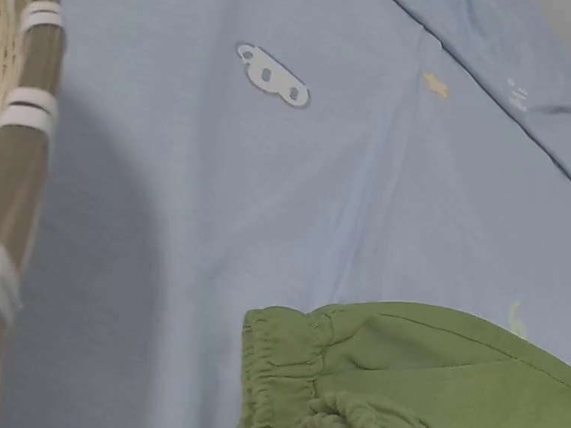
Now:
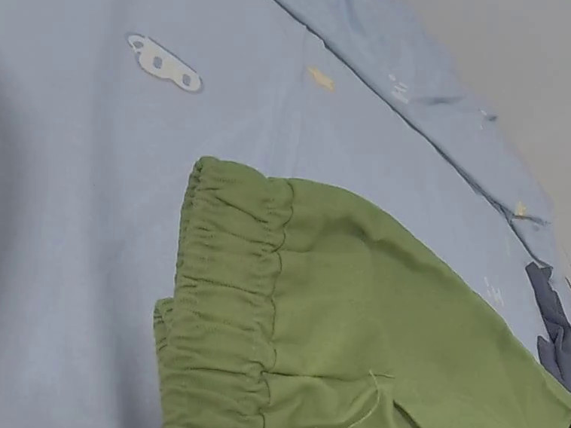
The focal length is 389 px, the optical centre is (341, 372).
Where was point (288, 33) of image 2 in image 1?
[405, 36]
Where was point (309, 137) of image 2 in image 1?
[416, 152]
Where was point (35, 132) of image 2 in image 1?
[143, 153]
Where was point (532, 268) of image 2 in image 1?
out of view
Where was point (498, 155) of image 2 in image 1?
out of view
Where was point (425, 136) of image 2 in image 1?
[542, 146]
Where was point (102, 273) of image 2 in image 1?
[199, 296]
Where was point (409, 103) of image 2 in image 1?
[527, 112]
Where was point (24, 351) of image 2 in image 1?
[123, 365]
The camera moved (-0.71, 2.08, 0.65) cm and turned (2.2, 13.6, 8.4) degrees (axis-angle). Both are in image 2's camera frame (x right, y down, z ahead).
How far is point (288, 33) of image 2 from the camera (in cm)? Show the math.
Match in image 1: (405, 36)
Lens distortion: too large to triangulate
Depth by eye ≈ 30.4 cm
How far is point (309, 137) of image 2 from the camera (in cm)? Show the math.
Match in image 1: (416, 152)
Lens distortion: too large to triangulate
Depth by eye ≈ 25.5 cm
